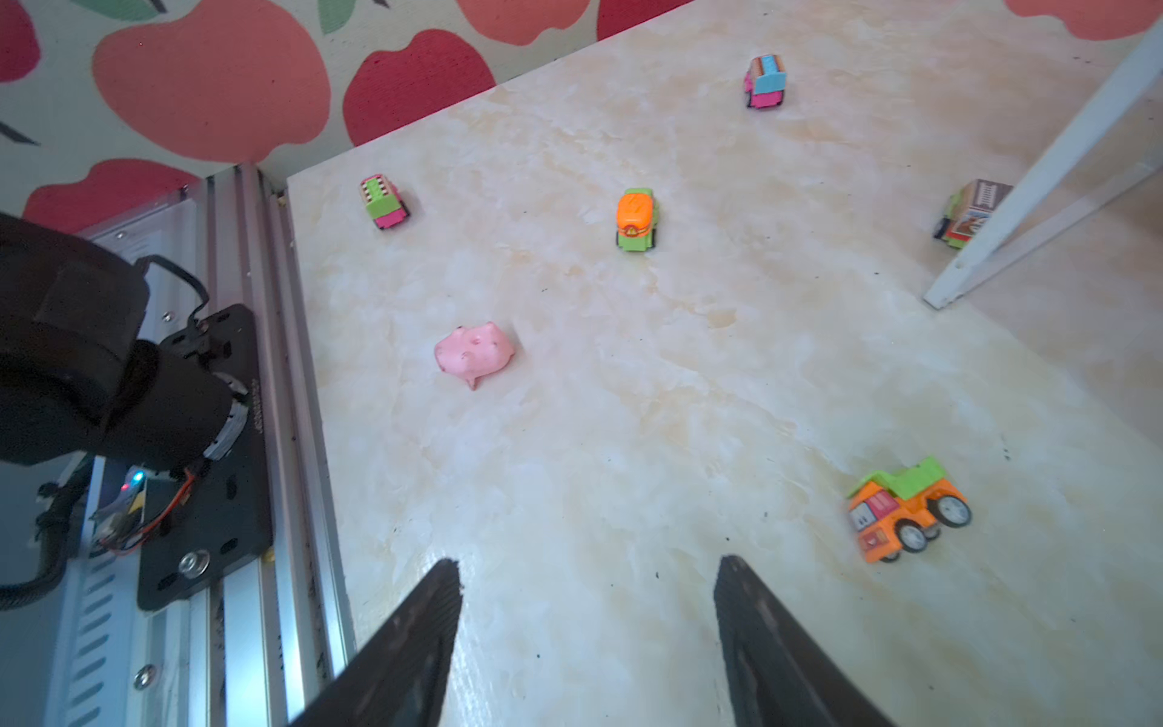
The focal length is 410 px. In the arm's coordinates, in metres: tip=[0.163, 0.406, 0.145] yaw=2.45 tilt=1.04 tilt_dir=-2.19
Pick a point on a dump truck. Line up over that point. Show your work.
Dump truck: pixel (906, 509)
Where the gripper would land: (618, 603)
Error right in the picture ≈ 0.134 m
Error up in the picture ≈ 0.031 m
Picture right, in the arm's axes = (cos(yaw), sin(yaw)) = (cos(2.45), sin(2.45)) = (-0.770, 0.638)
Picture up, in the arm's axes = (-sin(yaw), cos(yaw)) = (-0.638, -0.770)
Move = error right × picture right + error up × picture up = 0.134 × (-0.770, 0.638) + 0.031 × (-0.638, -0.770) = (-0.123, 0.062) m
Target = tip + move = (0.163, 0.406) + (-0.123, 0.062) = (0.040, 0.468) m
Length of the move = √((-0.123)² + 0.062²) = 0.138 m
Already lined up (within 0.02 m)? 0.138 ≥ 0.02, so no
